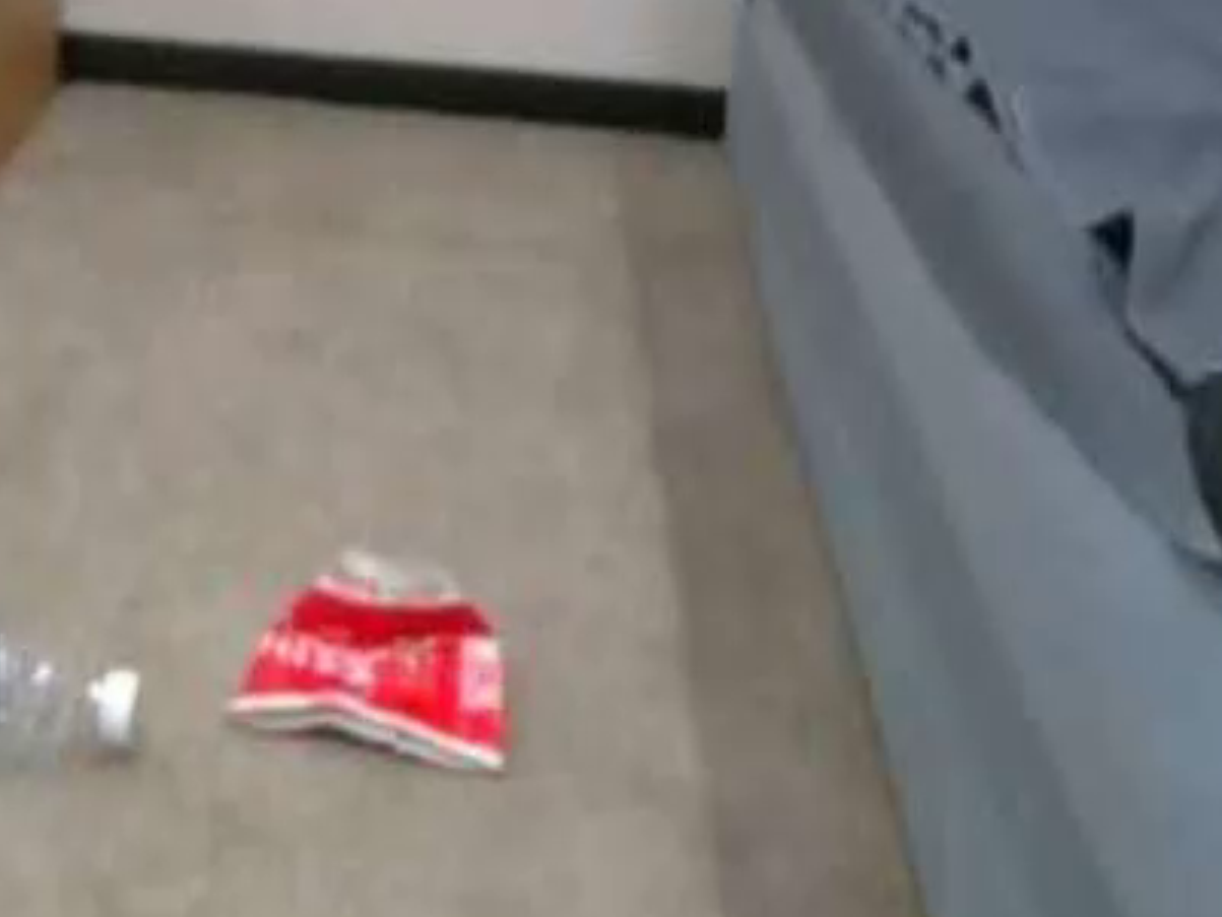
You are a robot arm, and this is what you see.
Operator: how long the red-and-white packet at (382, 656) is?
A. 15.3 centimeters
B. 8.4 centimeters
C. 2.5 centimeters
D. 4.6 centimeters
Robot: A
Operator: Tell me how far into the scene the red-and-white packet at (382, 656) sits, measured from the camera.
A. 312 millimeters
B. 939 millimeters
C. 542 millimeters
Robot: B
